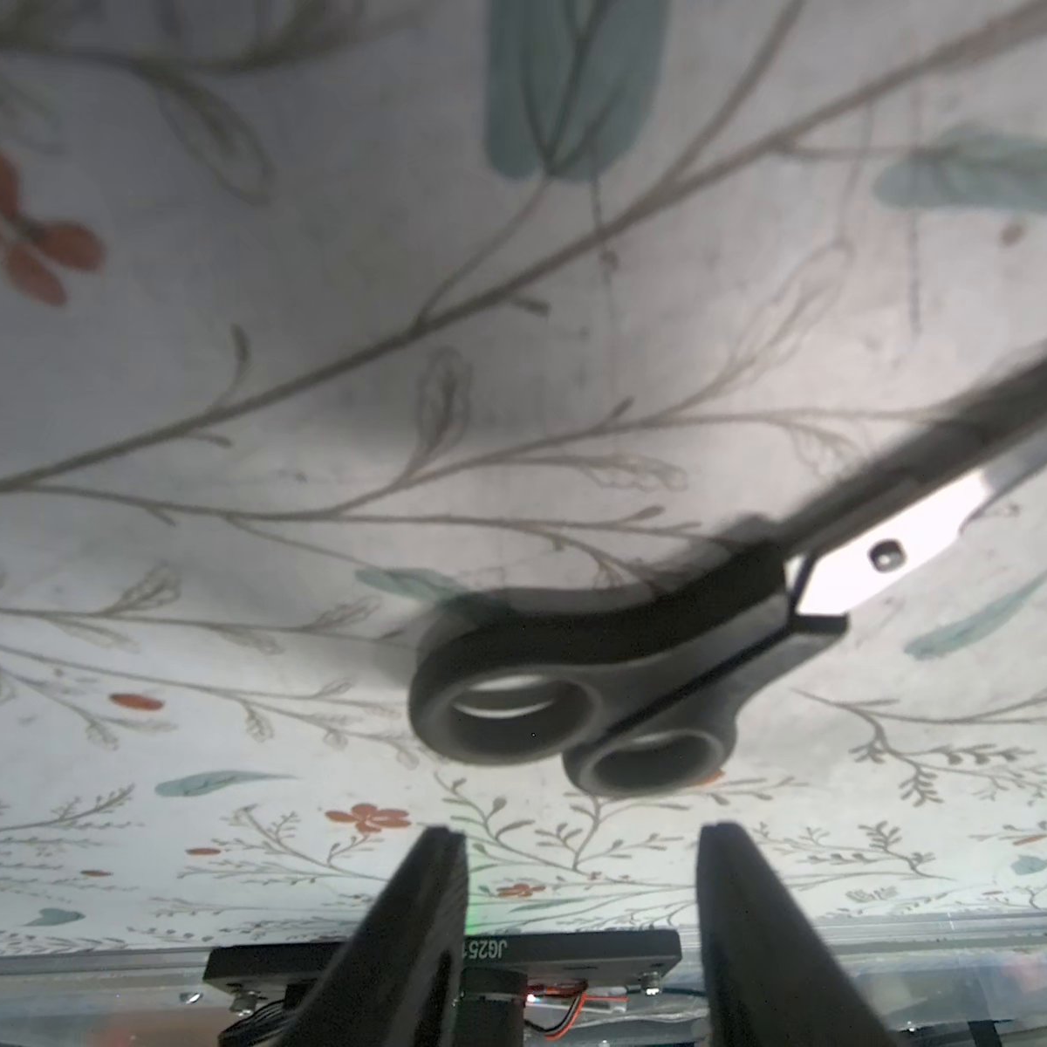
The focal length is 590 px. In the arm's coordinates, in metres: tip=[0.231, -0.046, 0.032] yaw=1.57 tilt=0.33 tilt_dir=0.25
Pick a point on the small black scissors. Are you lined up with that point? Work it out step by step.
Small black scissors: pixel (624, 688)
Going straight down, the gripper lands at: (567, 755)
Offset right in the picture ≈ 0.009 m
Offset up in the picture ≈ 0.021 m
Picture right, in the arm's axes = (cos(yaw), sin(yaw)) = (cos(1.57), sin(1.57)) = (0.001, 1.000)
Picture up, in the arm's axes = (-sin(yaw), cos(yaw)) = (-1.000, 0.001)
Move = offset right × picture right + offset up × picture up = 0.009 × (0.001, 1.000) + 0.021 × (-1.000, 0.001) = (-0.021, 0.009) m
New position = tip + move = (0.231, -0.046) + (-0.021, 0.009) = (0.210, -0.037) m
Distance to move = √((-0.021)² + 0.009²) = 0.023 m
Lined up (within 0.02 m)? 0.023 ≥ 0.02, so no
